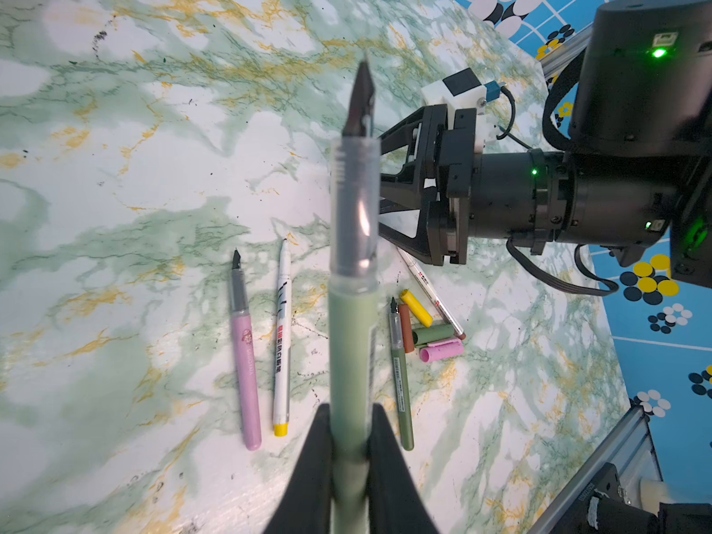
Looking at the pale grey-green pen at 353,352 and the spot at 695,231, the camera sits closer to the pale grey-green pen at 353,352.
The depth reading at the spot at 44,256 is 0.157 m.
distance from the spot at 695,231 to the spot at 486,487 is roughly 0.290 m
